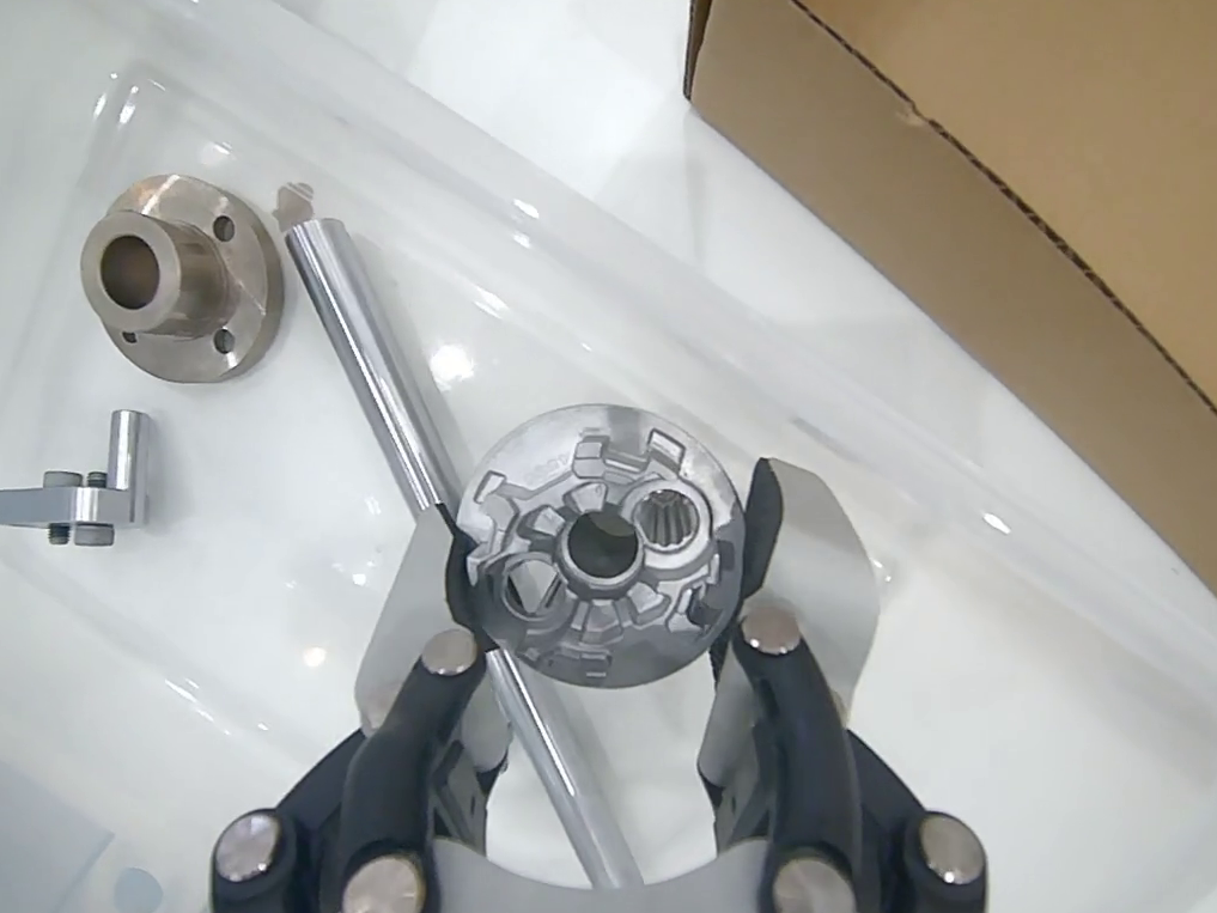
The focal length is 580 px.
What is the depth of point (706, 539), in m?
0.106
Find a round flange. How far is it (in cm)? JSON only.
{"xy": [178, 268], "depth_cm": 14.3}
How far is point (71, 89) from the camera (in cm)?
15.9
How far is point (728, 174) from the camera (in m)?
0.153
